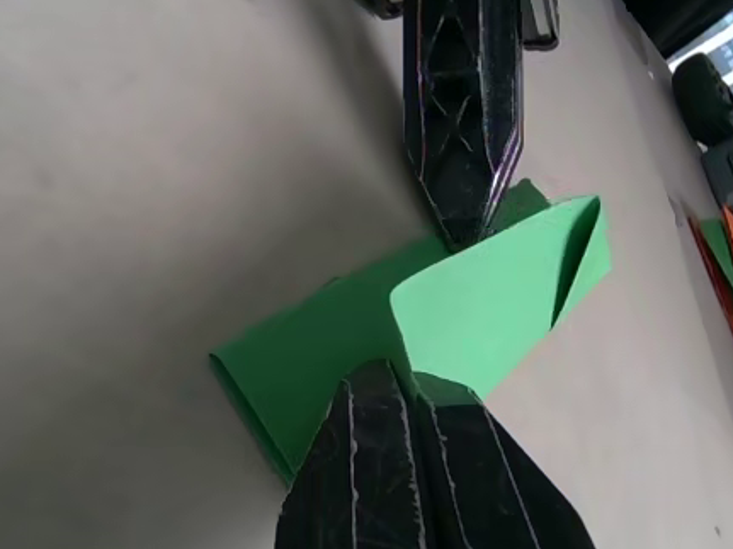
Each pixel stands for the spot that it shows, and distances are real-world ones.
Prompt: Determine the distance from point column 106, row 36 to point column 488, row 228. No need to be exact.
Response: 4 inches.

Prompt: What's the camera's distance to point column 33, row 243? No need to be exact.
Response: 4 inches.

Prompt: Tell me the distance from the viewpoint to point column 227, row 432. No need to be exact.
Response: 4 inches.

